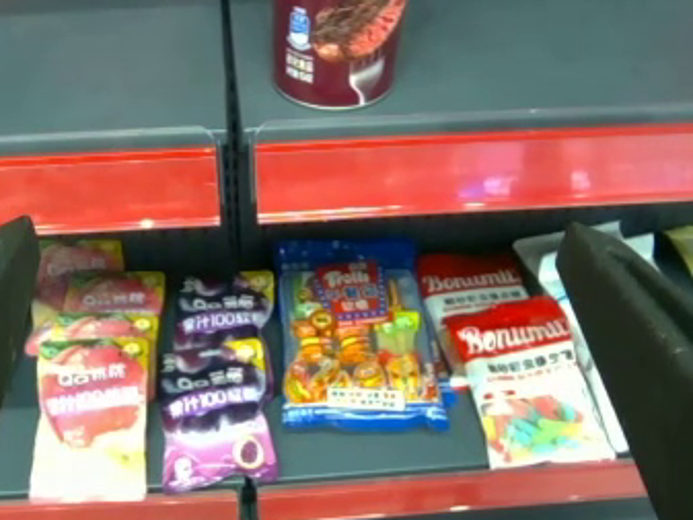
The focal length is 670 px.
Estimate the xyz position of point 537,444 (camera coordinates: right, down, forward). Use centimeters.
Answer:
(18.4, 18.1, 68.6)

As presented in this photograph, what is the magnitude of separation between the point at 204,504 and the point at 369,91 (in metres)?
0.44

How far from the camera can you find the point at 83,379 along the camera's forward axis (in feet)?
2.13

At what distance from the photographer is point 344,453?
66.0cm

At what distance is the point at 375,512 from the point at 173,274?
13.21 inches

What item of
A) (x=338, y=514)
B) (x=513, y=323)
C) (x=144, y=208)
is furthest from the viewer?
(x=513, y=323)

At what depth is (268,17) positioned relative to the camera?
42.1 centimetres

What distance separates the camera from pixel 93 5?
42.3 cm

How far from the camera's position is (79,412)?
631mm

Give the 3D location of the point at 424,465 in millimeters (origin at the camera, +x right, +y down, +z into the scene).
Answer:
(74, 199, 664)

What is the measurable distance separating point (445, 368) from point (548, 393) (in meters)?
0.10

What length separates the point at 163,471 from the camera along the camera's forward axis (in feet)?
2.06

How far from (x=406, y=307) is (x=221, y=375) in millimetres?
213

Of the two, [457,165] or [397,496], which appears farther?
[397,496]

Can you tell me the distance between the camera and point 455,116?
352mm

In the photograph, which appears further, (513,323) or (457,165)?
(513,323)

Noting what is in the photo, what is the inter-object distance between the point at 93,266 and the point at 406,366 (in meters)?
0.36

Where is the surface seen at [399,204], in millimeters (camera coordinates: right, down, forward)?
(26, -28, 354)

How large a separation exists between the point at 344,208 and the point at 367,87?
0.06 m

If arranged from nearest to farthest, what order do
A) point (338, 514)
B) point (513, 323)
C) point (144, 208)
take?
point (144, 208)
point (338, 514)
point (513, 323)

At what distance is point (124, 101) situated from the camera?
1.137ft

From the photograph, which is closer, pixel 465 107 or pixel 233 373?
pixel 465 107

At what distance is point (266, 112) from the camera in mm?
351
